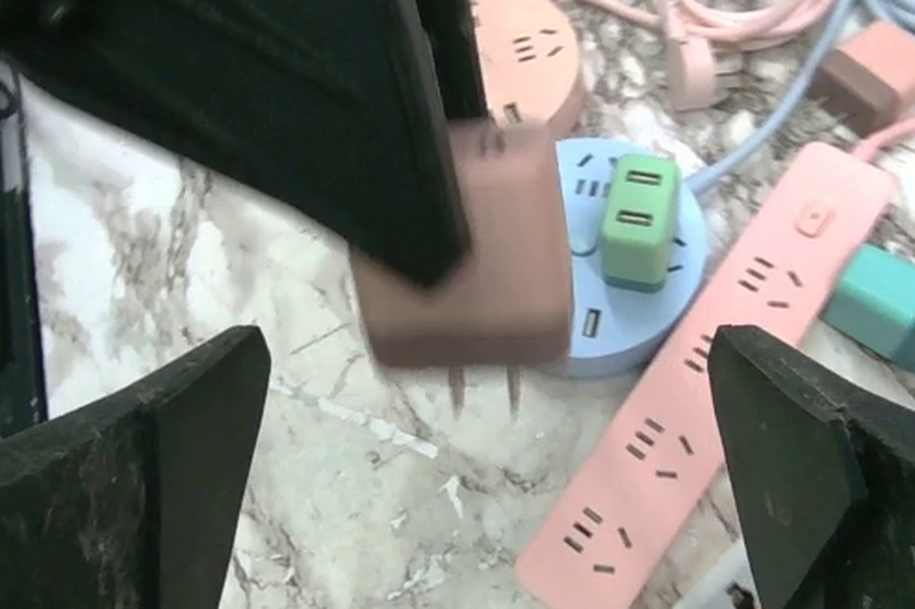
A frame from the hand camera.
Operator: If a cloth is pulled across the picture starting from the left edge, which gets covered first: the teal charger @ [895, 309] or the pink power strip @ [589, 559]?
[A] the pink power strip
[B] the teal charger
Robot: [A] the pink power strip
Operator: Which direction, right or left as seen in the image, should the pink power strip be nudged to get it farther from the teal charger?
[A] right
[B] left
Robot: [B] left
